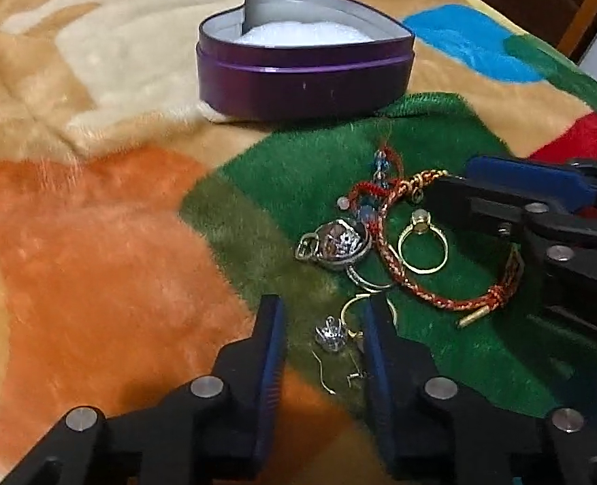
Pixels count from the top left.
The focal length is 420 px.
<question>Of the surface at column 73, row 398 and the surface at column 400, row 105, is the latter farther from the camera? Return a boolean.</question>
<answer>true</answer>
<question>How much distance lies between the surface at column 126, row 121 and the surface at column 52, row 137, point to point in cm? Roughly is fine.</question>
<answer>approx. 3 cm</answer>
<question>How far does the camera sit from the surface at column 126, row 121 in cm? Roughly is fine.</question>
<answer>approx. 16 cm</answer>
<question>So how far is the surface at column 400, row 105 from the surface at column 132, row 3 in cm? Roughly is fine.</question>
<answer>approx. 18 cm</answer>
